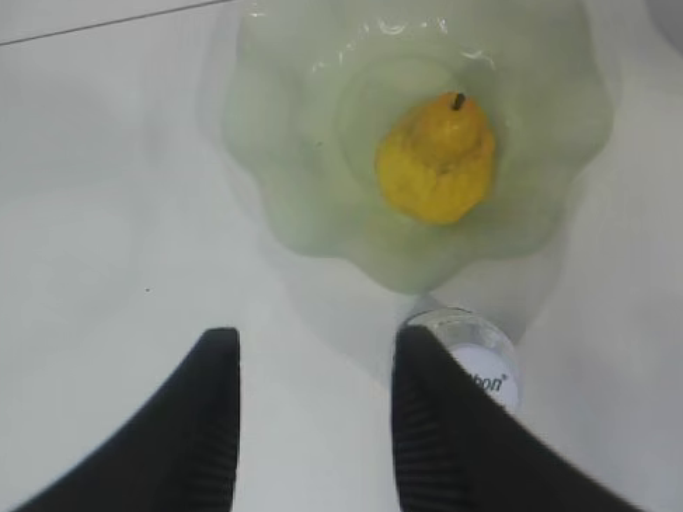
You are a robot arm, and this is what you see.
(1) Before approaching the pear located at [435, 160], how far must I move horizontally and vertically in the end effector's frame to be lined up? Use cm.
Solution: 6.7 cm right, then 4.1 cm down.
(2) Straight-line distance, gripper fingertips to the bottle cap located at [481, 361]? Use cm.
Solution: 13.8 cm.
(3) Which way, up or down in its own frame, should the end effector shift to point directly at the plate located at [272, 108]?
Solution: Down.
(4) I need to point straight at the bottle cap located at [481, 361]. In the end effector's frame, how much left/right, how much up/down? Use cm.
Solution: 6.0 cm right, then 6.8 cm down.
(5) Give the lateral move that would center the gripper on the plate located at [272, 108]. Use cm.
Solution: 2.2 cm left.
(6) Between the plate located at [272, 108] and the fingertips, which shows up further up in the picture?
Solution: The plate located at [272, 108].
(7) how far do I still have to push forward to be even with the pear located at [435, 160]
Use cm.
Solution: 25.0 cm.
